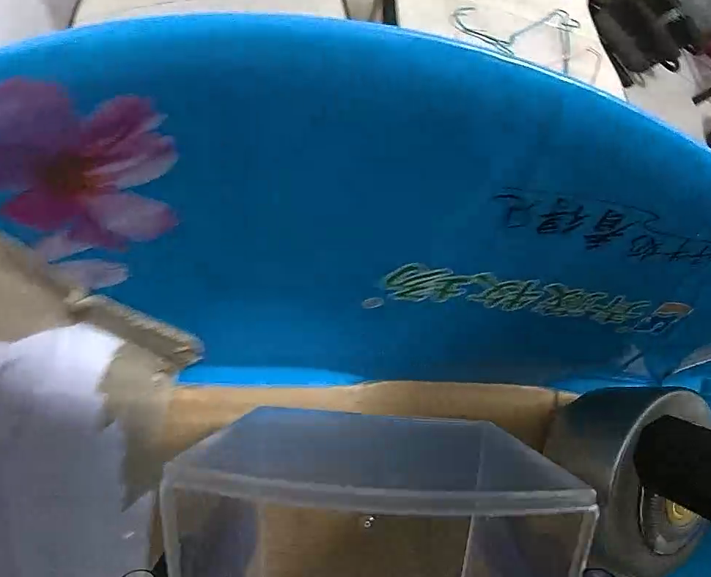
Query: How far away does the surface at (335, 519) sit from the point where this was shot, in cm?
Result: ~14.4 cm.
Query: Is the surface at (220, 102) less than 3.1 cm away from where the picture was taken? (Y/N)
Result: N.
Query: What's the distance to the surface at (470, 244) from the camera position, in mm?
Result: ~115 mm.
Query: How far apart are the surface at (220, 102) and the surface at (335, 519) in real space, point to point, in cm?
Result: ~13.6 cm.
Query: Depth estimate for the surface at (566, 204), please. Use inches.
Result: ~4.0 in.
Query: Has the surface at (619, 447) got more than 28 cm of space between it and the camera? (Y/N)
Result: N.
